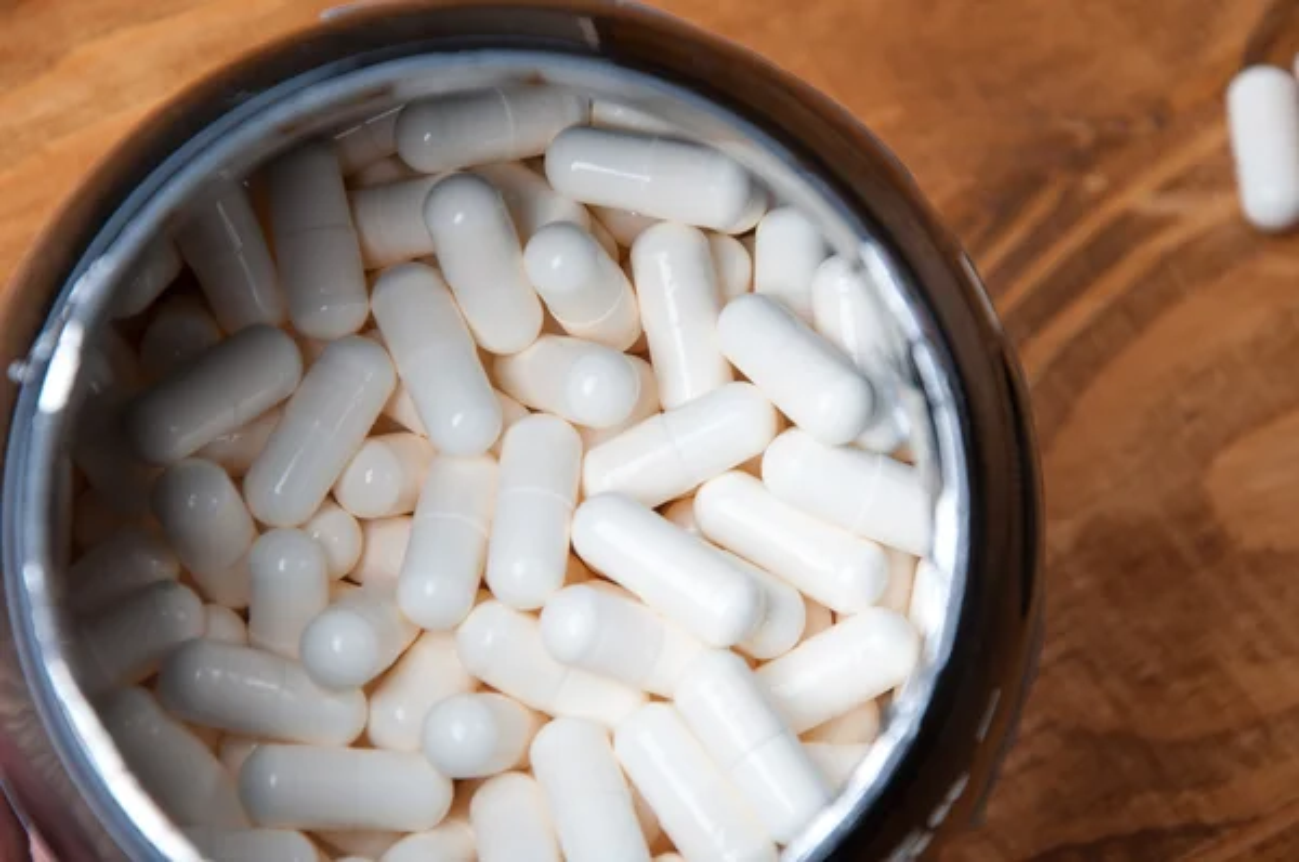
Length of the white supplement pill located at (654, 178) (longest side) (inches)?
0.9 inches
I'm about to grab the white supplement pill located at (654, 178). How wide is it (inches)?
0.3 inches
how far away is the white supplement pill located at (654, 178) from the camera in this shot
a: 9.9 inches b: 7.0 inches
a
